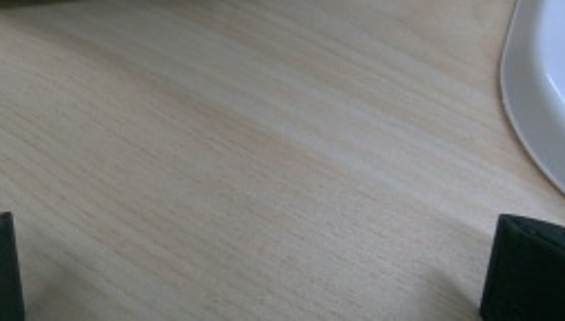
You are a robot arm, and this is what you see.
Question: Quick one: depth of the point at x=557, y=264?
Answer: 73 mm

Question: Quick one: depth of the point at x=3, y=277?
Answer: 68 mm

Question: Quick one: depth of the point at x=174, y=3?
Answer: 138 mm

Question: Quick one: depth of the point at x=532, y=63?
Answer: 126 mm

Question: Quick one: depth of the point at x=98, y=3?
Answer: 134 mm

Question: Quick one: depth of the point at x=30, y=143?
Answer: 108 mm

